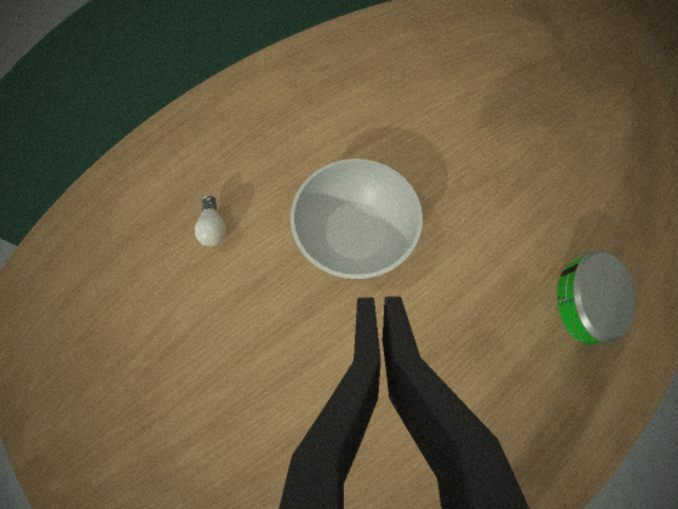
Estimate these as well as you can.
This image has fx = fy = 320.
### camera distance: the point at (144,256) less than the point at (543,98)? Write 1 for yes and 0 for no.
1

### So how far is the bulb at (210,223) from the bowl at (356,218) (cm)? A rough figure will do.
12 centimeters

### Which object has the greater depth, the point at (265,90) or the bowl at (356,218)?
the point at (265,90)

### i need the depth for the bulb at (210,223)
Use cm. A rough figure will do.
25 centimeters

